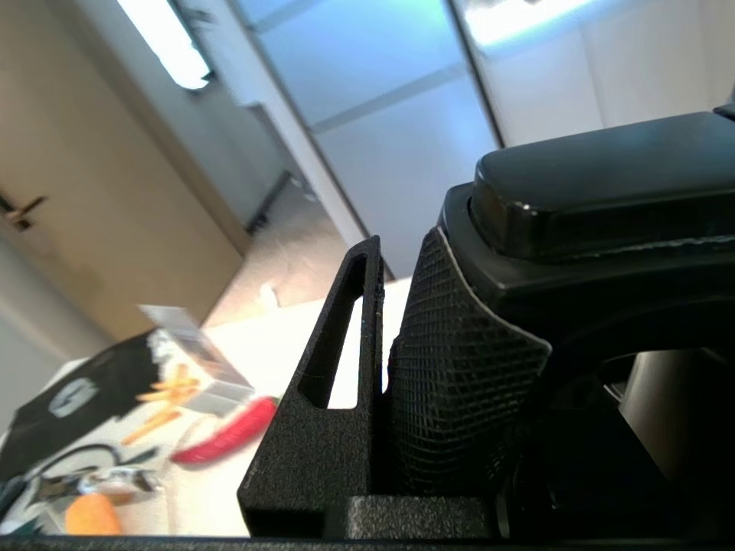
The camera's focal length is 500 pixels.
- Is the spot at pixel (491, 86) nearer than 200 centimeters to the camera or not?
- Yes
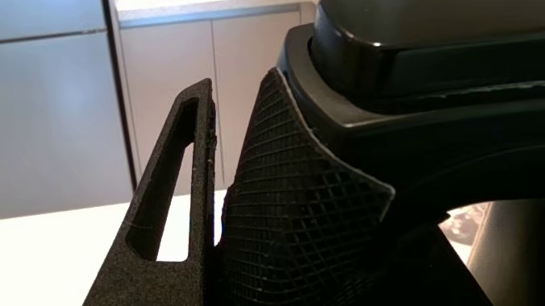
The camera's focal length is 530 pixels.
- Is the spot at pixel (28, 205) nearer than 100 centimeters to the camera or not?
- No
